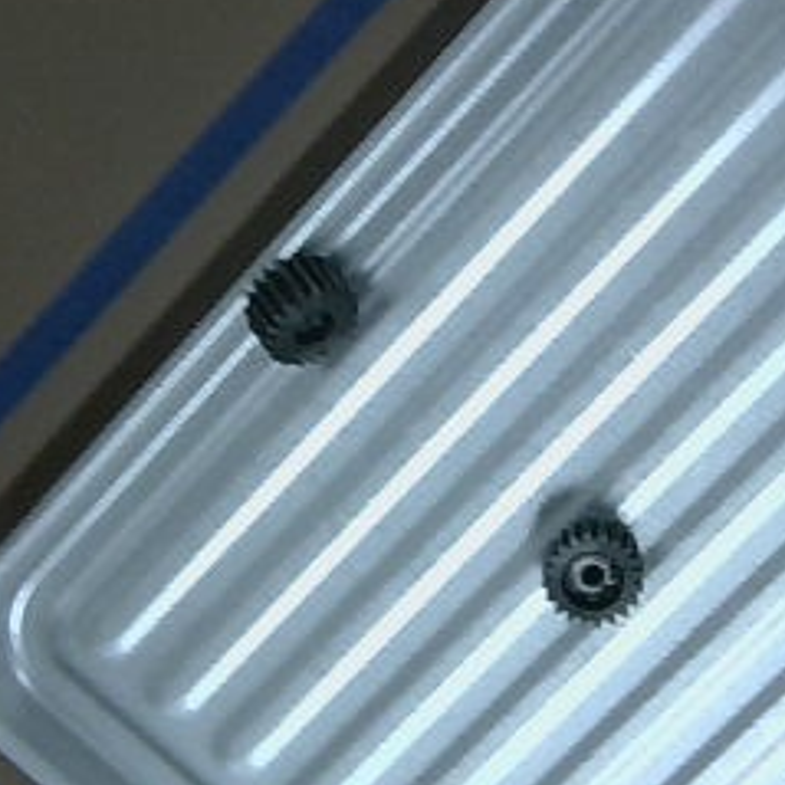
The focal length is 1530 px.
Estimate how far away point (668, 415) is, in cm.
30.5
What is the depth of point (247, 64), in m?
0.30
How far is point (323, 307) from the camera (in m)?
0.30
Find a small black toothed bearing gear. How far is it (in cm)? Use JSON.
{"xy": [303, 303], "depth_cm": 30.4}
